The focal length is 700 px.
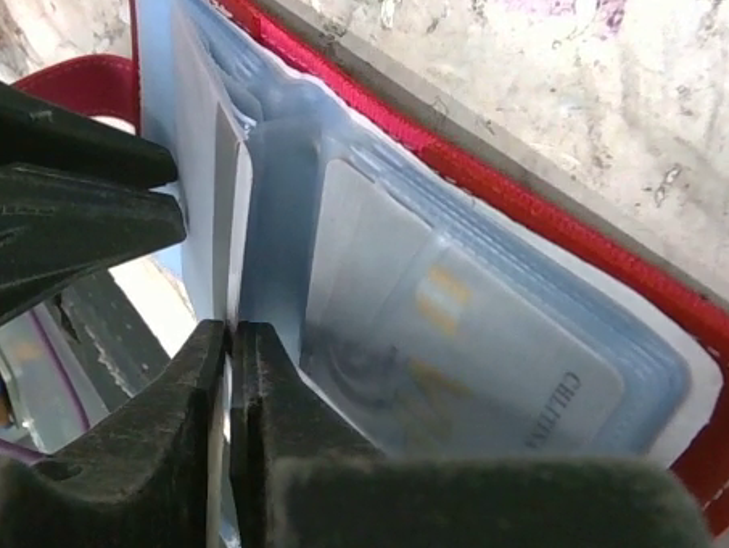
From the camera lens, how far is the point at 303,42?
0.121 meters

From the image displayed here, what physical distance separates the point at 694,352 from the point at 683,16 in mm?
39

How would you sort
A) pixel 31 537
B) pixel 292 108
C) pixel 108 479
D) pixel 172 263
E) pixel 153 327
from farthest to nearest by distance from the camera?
pixel 153 327 > pixel 172 263 > pixel 292 108 > pixel 108 479 > pixel 31 537

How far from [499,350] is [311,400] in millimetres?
28

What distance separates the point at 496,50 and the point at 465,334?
4.1cm

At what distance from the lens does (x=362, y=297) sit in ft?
0.404

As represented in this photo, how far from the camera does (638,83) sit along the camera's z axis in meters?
0.085

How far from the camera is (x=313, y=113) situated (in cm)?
11.9

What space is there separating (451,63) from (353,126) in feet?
0.061

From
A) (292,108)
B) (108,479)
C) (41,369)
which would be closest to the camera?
(108,479)

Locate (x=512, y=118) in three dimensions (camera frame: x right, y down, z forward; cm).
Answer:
(2.0, -2.2, 10.0)

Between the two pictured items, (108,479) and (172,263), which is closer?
(108,479)

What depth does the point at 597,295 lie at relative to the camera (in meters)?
0.096

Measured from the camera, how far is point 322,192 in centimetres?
12.3

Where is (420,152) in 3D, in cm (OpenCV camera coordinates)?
(0.8, -1.9, 10.9)

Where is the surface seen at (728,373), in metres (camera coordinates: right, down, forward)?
(0.042, 0.011, 0.089)

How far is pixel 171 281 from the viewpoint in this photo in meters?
0.232

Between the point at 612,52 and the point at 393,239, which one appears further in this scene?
the point at 393,239

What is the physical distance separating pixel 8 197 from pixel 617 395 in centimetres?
11.6

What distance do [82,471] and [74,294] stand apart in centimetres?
30.3

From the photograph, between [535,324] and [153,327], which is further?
[153,327]

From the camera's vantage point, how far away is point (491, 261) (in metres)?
0.101

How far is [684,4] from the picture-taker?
0.078 metres
